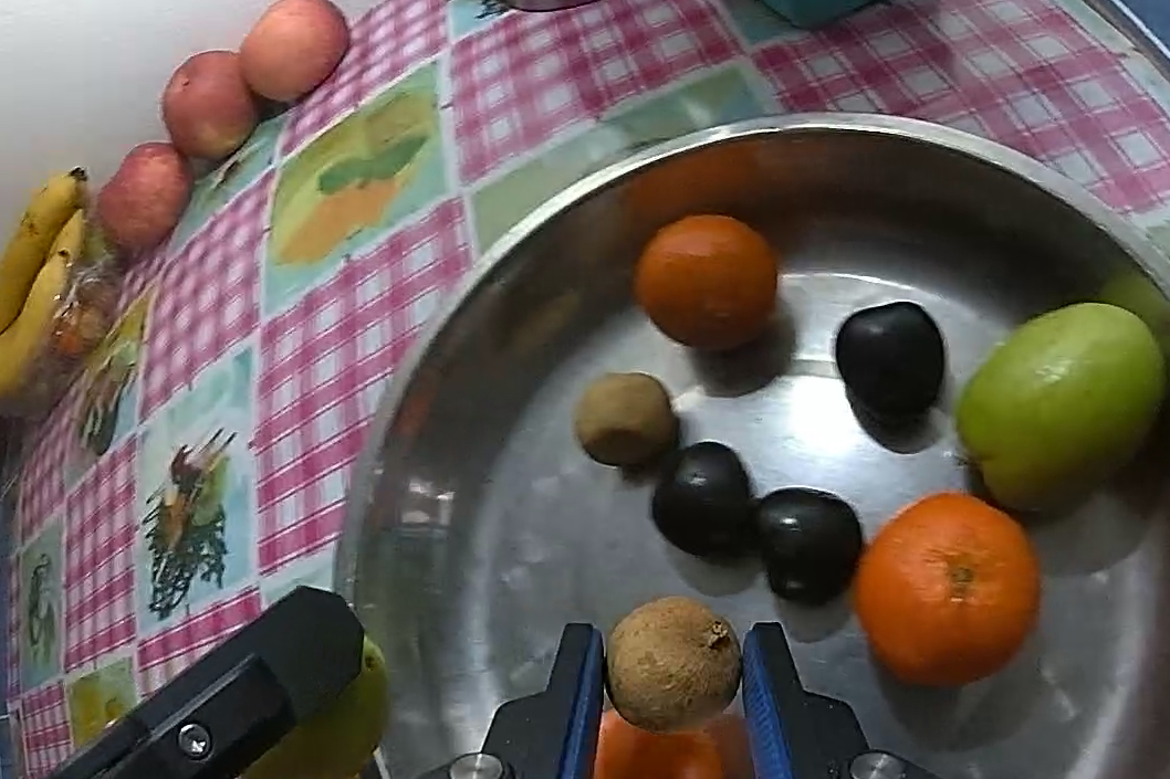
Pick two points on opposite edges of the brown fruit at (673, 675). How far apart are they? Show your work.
Physical size ≈ 2.6 cm
Edges: (671, 596), (676, 732)
Size in the image = √((676 − 671)² + (732 − 596)²) = 136 px
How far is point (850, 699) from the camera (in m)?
0.151
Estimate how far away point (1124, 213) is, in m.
0.154
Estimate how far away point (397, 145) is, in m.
0.274
